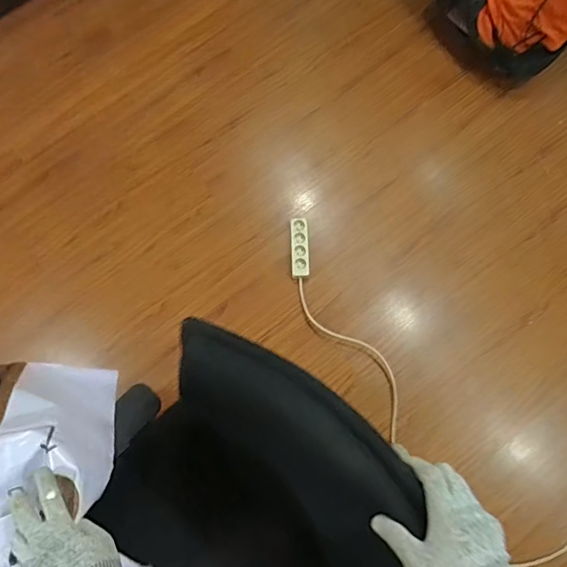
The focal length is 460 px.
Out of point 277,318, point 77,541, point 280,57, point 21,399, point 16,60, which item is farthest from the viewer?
point 280,57

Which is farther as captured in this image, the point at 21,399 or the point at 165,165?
the point at 165,165

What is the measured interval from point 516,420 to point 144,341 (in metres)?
1.42

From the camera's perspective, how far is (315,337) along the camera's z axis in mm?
1546

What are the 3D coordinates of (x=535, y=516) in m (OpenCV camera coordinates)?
(0.941, 0.869, 1.706)

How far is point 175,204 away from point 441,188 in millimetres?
1146

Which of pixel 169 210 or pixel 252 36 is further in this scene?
pixel 252 36

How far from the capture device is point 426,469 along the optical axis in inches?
20.12

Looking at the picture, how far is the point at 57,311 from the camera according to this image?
155.2 cm

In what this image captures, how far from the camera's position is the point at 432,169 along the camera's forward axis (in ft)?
6.66

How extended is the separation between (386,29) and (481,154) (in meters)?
0.65

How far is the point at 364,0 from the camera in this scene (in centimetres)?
196.1

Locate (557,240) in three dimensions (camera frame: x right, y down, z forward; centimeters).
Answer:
(101.6, -15.9, 169.8)

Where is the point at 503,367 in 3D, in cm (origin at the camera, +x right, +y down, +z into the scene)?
(85.5, 32.6, 177.6)

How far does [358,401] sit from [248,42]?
1.54m

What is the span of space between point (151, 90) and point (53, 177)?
1.643ft

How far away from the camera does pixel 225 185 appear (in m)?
1.63

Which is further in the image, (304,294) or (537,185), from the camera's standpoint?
(537,185)

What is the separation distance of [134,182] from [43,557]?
142.9 cm

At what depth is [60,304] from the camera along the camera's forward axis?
156.1 centimetres

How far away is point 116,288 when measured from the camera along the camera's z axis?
1.58 m

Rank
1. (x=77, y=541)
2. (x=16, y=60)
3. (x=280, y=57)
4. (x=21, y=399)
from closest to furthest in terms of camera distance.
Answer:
(x=77, y=541) < (x=21, y=399) < (x=16, y=60) < (x=280, y=57)

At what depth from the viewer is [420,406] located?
66.27 inches
